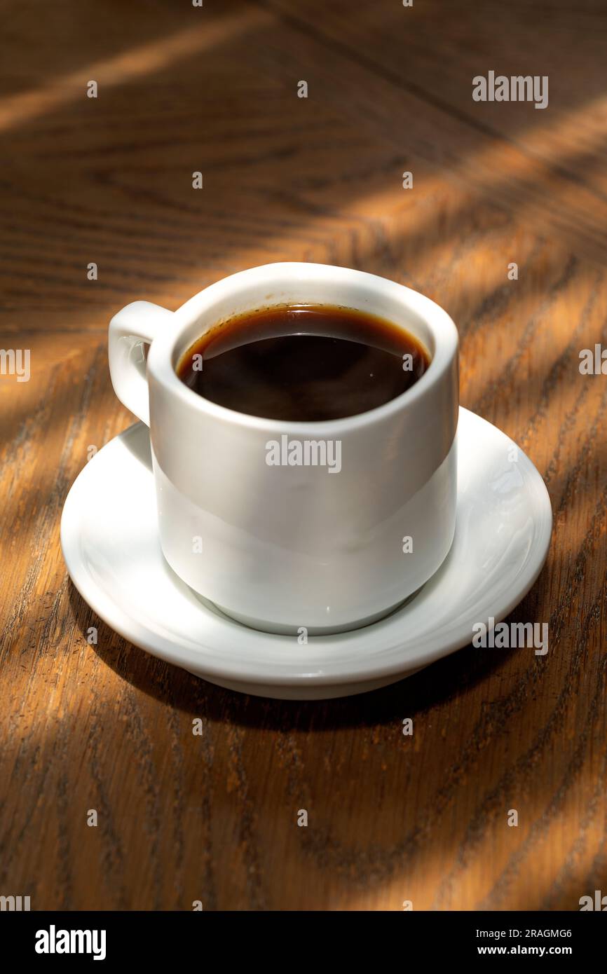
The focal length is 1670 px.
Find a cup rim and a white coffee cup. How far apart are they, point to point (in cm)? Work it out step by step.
Cup rim: pixel (302, 272), depth ~ 46.9 cm
White coffee cup: pixel (296, 509), depth ~ 42.3 cm
Gap across the image ~ 6.6 cm
Depth gap = 46.9 - 42.3 = 4.6 cm
Distance = sqrt(gap across the image**2 + depth gap**2) = sqrt(6.6**2 + 4.6**2) = 8.0 cm
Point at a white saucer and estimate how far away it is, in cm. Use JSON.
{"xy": [322, 662], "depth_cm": 42.5}
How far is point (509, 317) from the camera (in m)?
0.582
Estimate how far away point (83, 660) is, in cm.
46.8
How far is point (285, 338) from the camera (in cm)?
46.6
